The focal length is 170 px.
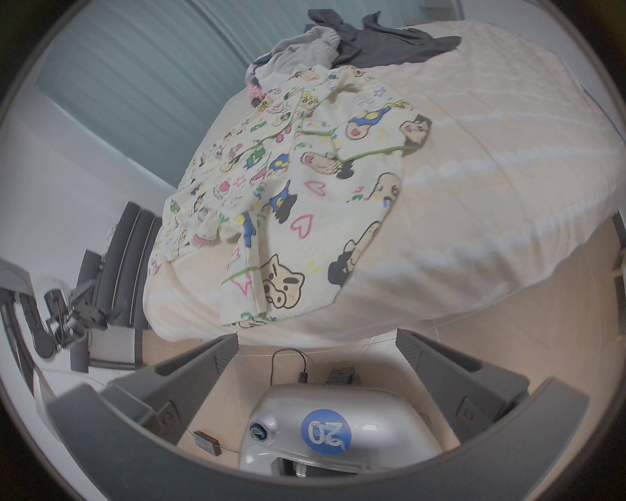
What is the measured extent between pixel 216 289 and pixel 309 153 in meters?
0.189

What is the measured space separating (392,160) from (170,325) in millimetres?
424

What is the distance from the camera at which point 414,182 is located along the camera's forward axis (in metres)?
0.130

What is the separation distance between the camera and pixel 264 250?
0.548 feet

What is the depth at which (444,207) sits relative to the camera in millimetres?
113

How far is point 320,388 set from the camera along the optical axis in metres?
0.292

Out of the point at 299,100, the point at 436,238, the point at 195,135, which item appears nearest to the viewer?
the point at 436,238

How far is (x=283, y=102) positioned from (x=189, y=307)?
0.415m

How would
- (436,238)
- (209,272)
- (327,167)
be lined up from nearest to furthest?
(436,238), (327,167), (209,272)

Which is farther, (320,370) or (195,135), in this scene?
(195,135)

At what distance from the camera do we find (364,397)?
24.0 cm

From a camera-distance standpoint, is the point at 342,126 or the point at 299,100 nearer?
the point at 342,126

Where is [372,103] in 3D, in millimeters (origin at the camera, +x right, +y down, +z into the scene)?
(85, -208, 185)

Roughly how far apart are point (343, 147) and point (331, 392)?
0.408 m

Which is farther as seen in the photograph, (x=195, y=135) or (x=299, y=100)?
(x=195, y=135)

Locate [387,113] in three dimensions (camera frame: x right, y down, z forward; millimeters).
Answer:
(80, -146, 142)

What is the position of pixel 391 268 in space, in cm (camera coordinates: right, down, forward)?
(5.9, 1.4, 11.9)

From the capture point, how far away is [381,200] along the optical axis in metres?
0.131

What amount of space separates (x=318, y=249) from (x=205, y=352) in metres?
0.109

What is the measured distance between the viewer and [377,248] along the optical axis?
12.6 cm

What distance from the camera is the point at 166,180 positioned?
5.180ft

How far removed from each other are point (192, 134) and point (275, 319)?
2.019m

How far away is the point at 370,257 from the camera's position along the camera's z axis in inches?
4.98
